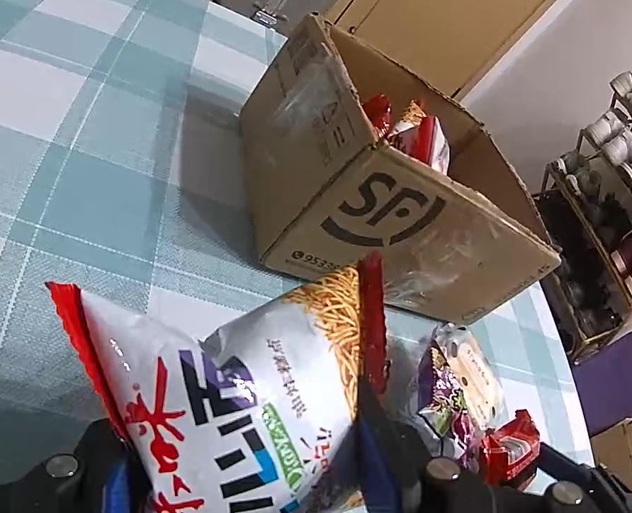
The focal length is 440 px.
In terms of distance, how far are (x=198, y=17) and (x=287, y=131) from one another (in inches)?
11.05

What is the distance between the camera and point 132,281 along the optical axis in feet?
0.699

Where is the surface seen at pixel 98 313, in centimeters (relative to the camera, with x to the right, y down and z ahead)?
(-4.8, 1.3, 8.7)

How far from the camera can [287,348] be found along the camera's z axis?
9.9cm

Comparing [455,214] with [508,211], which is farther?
[508,211]

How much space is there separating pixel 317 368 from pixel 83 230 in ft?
0.560

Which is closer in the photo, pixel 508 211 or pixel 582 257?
pixel 508 211

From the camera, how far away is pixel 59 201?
0.208m

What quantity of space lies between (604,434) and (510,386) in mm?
1313

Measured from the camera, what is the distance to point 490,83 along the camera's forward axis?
2.475 meters

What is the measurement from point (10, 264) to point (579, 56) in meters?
2.688

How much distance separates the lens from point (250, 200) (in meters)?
0.300

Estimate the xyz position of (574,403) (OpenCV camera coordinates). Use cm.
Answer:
(36.1, 19.2, 49.4)

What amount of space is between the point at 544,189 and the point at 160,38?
76.04 inches

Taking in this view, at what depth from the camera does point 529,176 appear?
2144 mm

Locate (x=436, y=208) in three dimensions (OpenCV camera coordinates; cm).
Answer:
(7.0, -2.8, 24.4)

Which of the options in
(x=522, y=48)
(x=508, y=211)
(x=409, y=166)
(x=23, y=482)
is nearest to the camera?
(x=23, y=482)

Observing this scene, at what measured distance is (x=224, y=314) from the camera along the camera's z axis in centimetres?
23.9

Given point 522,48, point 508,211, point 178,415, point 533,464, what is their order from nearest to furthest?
point 178,415 → point 533,464 → point 508,211 → point 522,48

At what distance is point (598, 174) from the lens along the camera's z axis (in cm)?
159.1

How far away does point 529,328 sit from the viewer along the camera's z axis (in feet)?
1.650

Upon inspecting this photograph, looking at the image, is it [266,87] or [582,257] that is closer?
[266,87]

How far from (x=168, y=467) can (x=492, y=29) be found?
2625mm
